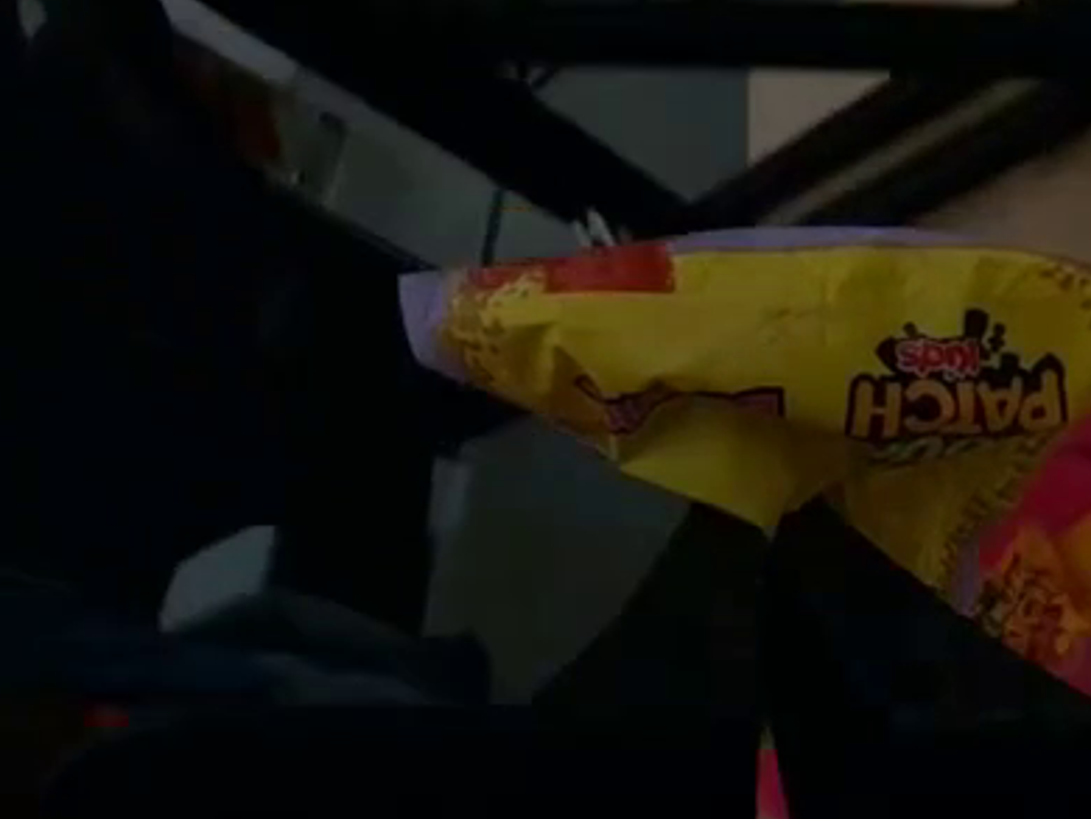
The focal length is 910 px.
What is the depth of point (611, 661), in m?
0.063
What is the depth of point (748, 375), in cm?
9.3
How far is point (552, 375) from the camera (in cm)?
9.7
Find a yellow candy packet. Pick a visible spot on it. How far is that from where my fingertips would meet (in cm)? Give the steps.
Where the fingertips would meet: pixel (761, 517), depth: about 10.9 cm
Yellow candy packet: pixel (787, 367), depth: about 9.3 cm
Ahead = object depth - fingertip depth = 9.3 - 10.9 = -1.6 cm
Right of the fingertips: about 0.1 cm
Down from the fingertips: about -1.8 cm
Straight-line distance = sqrt(ahead^2 + right^2 + down^2) = sqrt((-1.6)^2 + 0.1^2 + (-1.8)^2) = 2.4 cm
